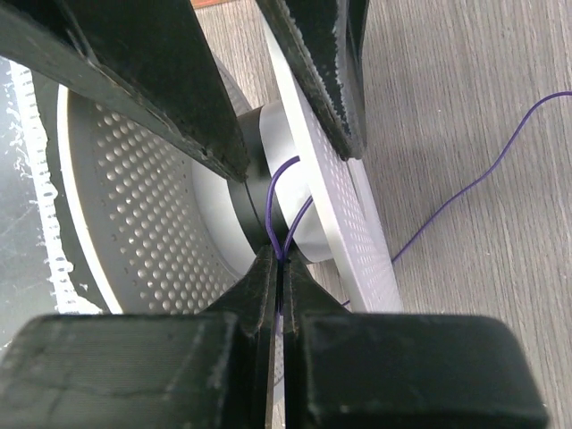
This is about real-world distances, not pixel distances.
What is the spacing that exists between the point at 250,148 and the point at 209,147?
0.044 meters

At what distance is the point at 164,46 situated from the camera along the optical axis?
0.088 metres

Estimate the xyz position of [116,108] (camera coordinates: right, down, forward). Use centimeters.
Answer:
(-4.2, -2.6, 8.6)

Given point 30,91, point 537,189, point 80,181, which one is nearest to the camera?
point 80,181

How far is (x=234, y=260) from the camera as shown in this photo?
6.10 inches

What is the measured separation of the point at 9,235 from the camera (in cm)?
36.3

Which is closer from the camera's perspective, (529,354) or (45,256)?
(529,354)

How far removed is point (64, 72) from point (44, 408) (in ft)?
0.233

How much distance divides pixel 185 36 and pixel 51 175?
1.046 feet

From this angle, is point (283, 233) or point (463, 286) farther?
point (463, 286)

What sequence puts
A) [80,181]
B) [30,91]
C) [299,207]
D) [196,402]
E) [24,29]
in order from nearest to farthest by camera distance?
[196,402], [24,29], [80,181], [299,207], [30,91]

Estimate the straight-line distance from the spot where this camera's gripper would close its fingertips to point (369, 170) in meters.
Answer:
0.139

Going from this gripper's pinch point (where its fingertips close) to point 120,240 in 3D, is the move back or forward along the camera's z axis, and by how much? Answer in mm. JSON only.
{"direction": "back", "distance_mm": 39}

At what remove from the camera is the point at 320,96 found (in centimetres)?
8.4

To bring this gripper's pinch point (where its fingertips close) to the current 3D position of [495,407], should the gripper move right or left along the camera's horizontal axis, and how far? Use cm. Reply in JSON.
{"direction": "right", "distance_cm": 2.1}

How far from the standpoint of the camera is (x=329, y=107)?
0.087 metres

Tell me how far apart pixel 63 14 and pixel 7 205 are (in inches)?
15.31

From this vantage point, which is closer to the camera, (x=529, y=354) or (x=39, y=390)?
(x=39, y=390)

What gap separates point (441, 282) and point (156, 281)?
209 millimetres

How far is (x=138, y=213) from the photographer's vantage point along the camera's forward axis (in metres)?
0.122

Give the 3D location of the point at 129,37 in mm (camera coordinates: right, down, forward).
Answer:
(-35, -39, 77)

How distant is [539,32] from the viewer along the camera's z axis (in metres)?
0.226

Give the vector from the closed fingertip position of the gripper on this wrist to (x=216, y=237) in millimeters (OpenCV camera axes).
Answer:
(-28, -8, 6)

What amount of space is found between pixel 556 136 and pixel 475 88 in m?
0.060

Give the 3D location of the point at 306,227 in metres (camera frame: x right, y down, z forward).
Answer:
(0.007, 0.005, 0.133)

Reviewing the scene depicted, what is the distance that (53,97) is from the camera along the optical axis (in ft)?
1.091

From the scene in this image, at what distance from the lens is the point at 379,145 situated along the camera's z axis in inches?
10.18
